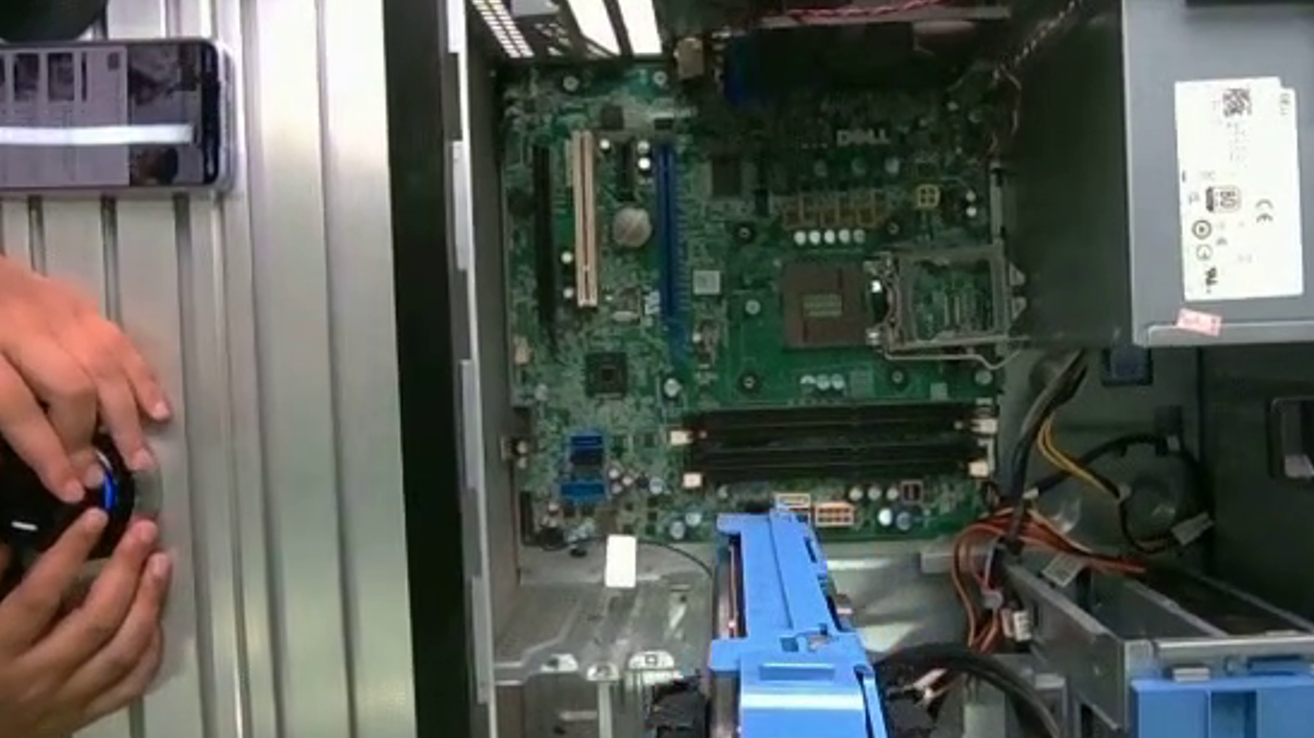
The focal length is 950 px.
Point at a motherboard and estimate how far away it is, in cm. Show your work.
Position in the image: (763, 310)
Opposite edges: (510, 306), (1011, 295)
Size in pixels = √((1011 - 510)² + (306 - 295)²) = 501 px
True size ≈ 24.6 cm
Depth = focal length · true size / size in pixels = 950 · 24.6 / 501 = 46.6 cm
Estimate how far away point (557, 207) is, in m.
0.475
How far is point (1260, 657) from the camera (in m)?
0.335
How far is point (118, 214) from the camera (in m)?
0.498
